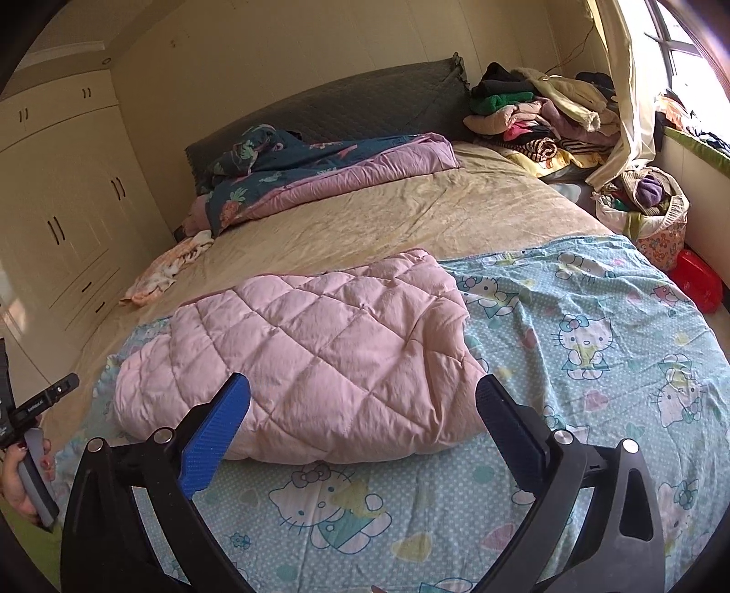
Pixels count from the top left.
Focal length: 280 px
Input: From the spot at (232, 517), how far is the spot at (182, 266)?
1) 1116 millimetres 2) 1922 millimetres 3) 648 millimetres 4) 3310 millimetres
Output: 1
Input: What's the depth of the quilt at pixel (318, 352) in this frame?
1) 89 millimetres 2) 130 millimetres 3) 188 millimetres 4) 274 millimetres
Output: 4
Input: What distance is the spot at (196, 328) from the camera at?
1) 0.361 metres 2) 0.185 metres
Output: 1
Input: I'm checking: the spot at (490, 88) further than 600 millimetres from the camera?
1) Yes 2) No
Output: 1
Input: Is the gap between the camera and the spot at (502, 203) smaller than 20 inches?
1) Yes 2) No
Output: 2
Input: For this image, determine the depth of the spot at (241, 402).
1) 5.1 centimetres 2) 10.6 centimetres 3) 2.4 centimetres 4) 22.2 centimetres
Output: 2
